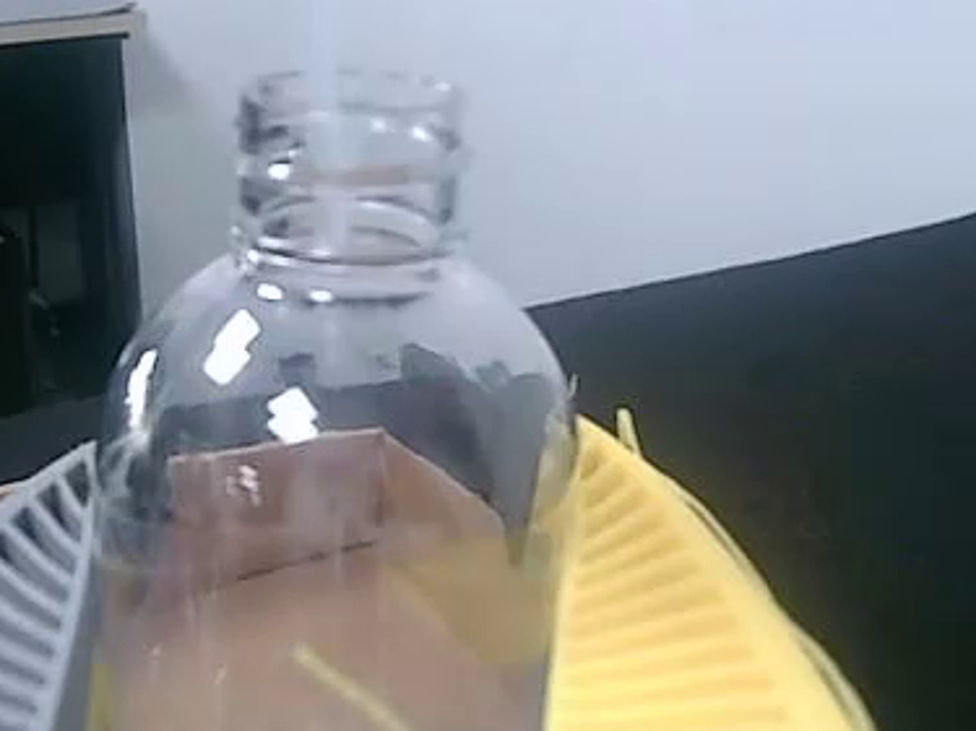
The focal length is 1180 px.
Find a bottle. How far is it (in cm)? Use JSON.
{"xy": [337, 453], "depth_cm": 9.2}
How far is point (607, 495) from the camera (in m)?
0.11
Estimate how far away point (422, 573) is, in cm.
9.4
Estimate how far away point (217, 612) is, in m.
0.09
